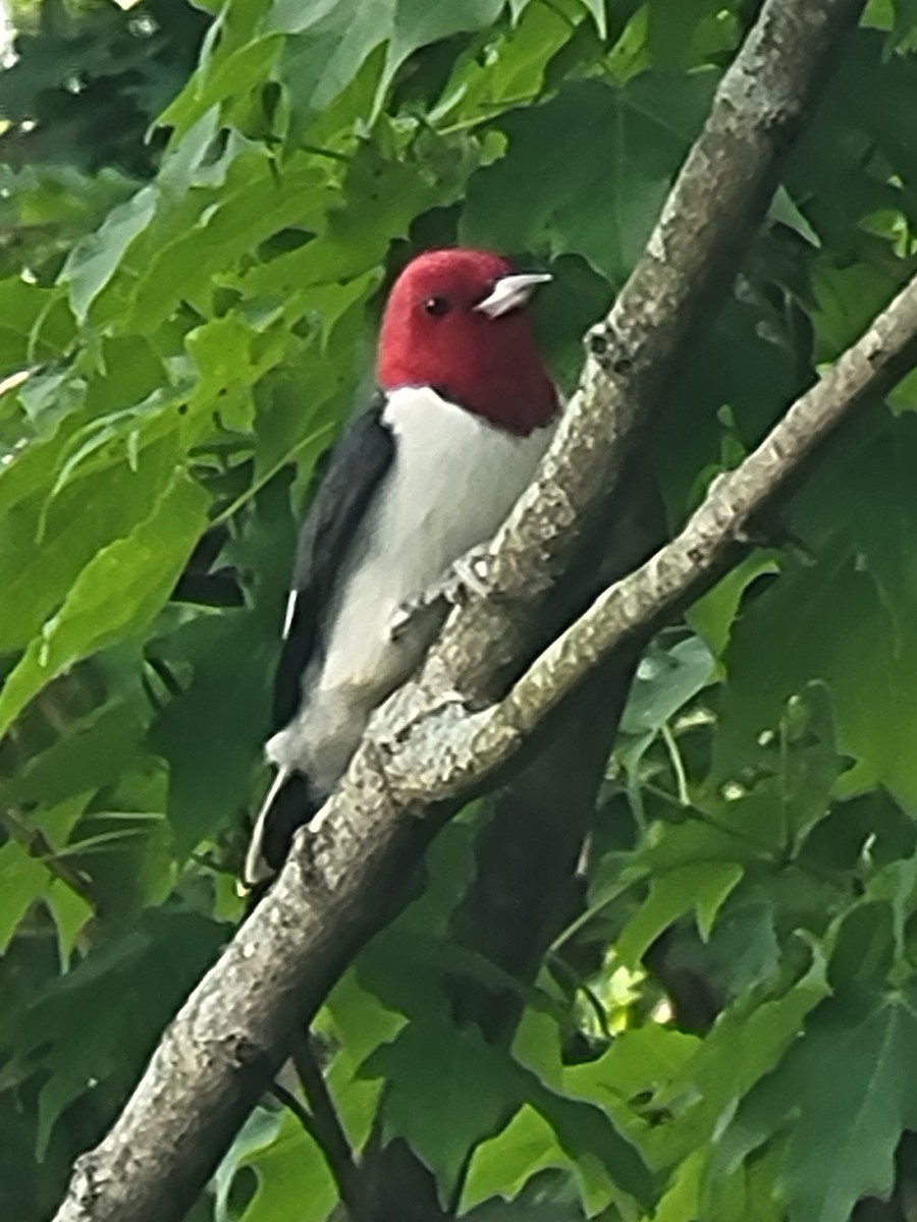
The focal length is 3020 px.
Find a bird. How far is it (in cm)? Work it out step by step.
Pixel: (398, 515)
Edge pixels: (252, 887), (501, 257)
Apparent size = √((501 − 252)² + (887 − 257)²) = 677 px
Real size ≈ 19.0 cm
Distance from the camera = focal length × real size / apparent size = 3020 × 19.0 / 677 = 84.8 cm
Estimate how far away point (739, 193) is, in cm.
66.3
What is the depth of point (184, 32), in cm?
100.9
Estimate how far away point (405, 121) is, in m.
0.740
